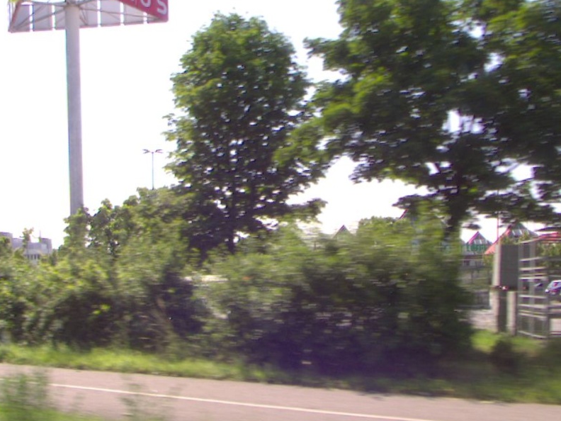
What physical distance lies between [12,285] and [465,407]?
1143cm

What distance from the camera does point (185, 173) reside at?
20958mm

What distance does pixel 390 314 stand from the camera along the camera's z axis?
420 inches

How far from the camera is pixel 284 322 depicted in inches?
440

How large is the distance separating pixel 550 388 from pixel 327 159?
7537mm

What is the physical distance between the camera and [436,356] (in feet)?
33.2

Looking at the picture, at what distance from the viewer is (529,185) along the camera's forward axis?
16807mm

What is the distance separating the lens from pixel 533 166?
522 inches

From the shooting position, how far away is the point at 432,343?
35.3 ft

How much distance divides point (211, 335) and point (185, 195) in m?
7.79

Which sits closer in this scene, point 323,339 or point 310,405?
point 310,405

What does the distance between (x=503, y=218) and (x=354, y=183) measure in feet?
12.3

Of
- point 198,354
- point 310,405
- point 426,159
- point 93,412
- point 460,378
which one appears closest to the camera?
point 93,412

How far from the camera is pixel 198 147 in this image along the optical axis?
20.6m

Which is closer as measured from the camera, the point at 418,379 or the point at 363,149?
the point at 418,379

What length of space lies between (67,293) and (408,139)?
27.1 feet

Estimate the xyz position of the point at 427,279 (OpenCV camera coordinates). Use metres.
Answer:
(2.23, 1.02, 10.83)

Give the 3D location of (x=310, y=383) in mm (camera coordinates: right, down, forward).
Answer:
(453, 2497, 10339)

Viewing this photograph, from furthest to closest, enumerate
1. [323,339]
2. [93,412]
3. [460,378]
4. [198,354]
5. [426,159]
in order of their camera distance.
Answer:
[426,159], [198,354], [323,339], [460,378], [93,412]

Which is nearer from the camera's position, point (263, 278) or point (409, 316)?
point (409, 316)

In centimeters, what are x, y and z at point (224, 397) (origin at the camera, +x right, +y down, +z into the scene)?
(-77, 243, 925)

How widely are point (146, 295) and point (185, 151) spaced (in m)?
8.47

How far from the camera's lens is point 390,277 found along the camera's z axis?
11.2m
